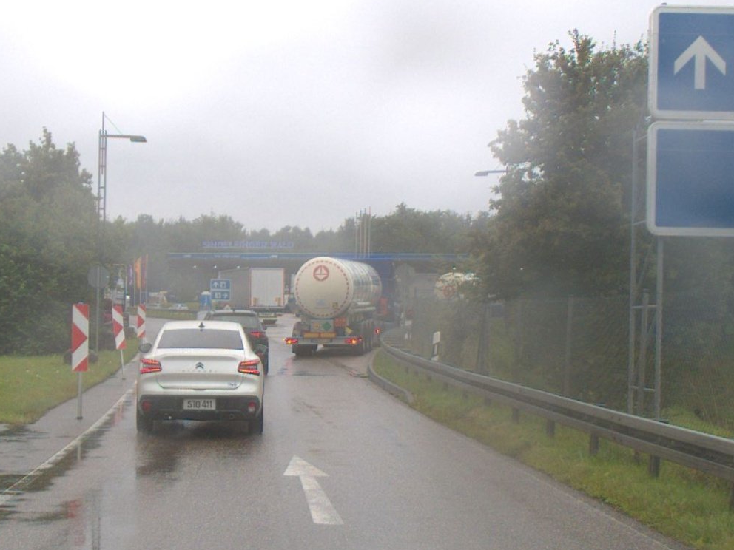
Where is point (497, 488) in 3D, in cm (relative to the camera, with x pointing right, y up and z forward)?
(127, -199, 1171)

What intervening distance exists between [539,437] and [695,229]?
3231mm

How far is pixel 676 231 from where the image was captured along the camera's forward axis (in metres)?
14.4

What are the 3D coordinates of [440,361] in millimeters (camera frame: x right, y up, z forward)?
(1438, -1613, 23591)

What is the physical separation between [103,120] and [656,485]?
34.6 ft

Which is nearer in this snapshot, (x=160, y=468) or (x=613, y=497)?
(x=613, y=497)

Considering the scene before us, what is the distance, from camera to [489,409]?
1931 centimetres

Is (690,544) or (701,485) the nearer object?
(690,544)

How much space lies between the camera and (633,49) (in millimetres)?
14550

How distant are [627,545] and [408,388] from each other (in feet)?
49.7

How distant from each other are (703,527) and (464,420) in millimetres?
9741

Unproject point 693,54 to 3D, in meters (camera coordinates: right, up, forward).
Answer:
(3.81, 2.46, 14.51)

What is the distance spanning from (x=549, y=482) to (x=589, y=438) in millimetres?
3214

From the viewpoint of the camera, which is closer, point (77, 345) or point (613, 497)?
point (613, 497)

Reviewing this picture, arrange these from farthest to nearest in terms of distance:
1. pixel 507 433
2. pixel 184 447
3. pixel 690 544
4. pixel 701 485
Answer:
pixel 507 433
pixel 184 447
pixel 701 485
pixel 690 544

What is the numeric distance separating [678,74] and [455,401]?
26.6 ft

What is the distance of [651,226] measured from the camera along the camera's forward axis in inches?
568

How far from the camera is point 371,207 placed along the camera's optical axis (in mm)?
40893

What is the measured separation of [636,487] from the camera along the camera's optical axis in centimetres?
1135

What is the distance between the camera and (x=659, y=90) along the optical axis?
1448cm

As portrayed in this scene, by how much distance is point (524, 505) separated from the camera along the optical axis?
10.5 metres

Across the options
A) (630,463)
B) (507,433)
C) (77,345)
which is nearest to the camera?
(630,463)

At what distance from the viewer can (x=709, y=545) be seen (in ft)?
28.7
